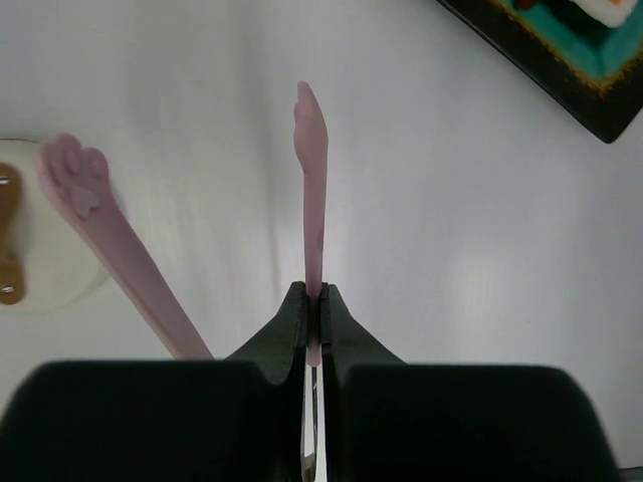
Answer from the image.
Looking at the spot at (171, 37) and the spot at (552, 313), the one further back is the spot at (552, 313).
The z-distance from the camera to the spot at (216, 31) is 0.22 m.
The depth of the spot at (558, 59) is 0.24 m.
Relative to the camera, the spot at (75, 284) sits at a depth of 0.24 m.
